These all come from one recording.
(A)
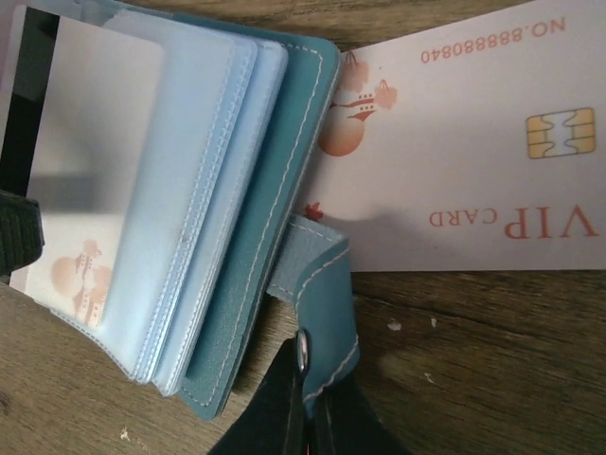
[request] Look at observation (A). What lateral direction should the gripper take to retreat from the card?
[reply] left
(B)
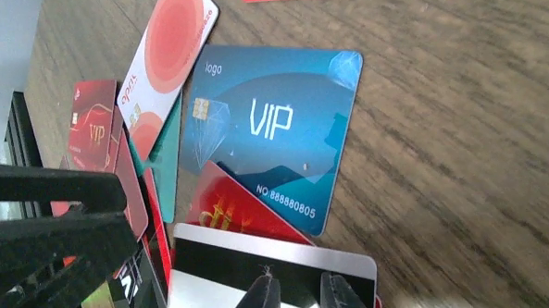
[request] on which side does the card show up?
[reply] left
